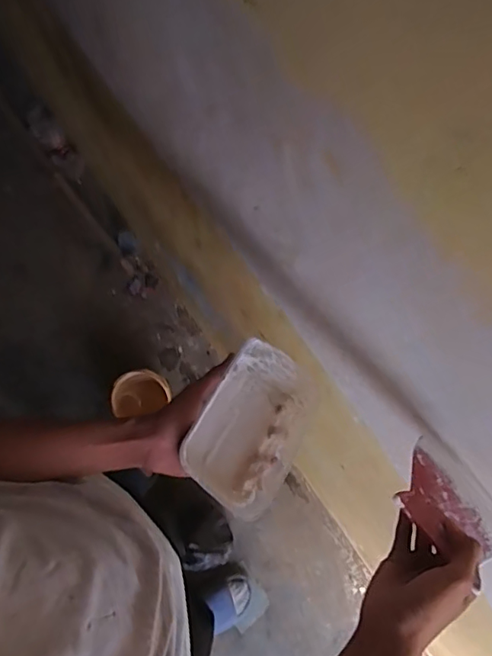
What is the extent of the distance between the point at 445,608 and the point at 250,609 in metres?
1.068

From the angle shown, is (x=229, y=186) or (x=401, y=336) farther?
(x=229, y=186)

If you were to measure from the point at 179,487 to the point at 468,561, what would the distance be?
1030 mm

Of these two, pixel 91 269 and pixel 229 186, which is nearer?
pixel 229 186

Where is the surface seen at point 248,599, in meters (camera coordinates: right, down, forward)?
(0.007, 0.718, 1.347)

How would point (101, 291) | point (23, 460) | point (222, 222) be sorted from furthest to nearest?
point (101, 291)
point (222, 222)
point (23, 460)

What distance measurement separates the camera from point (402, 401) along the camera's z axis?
591 mm

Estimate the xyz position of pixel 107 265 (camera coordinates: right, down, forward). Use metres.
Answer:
(-0.437, -0.196, 1.585)

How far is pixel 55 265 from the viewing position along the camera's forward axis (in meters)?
1.582

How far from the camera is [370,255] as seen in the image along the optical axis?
476 mm

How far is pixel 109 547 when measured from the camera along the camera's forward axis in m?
0.451

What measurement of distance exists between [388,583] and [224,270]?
62.0 centimetres

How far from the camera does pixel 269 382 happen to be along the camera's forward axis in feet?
2.035

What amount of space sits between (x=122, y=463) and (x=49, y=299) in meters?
1.158

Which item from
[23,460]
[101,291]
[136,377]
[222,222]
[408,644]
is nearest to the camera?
[408,644]

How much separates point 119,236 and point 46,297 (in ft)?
0.967

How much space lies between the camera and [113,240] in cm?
160.1

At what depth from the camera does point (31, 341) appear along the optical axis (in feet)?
5.008

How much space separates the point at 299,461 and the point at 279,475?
954mm

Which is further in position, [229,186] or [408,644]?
[229,186]

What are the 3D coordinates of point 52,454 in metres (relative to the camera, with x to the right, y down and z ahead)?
(-0.186, 0.121, 0.490)

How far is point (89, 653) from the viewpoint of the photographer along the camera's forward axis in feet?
1.172

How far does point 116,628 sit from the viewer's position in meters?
0.400
